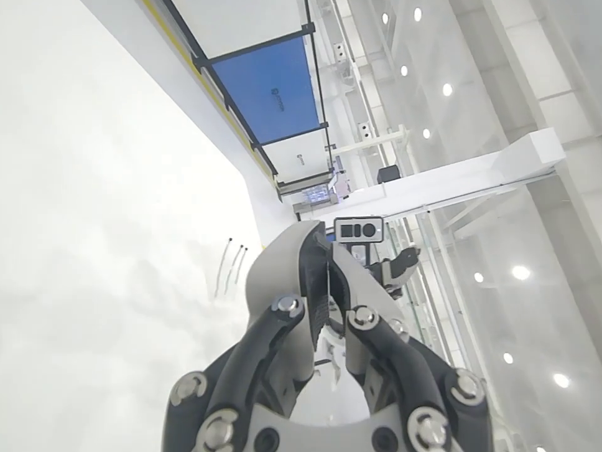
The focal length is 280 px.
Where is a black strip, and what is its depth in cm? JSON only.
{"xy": [307, 28], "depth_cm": 199.8}
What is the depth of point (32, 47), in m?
0.237
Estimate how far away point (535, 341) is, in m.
3.464
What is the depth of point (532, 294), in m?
3.341
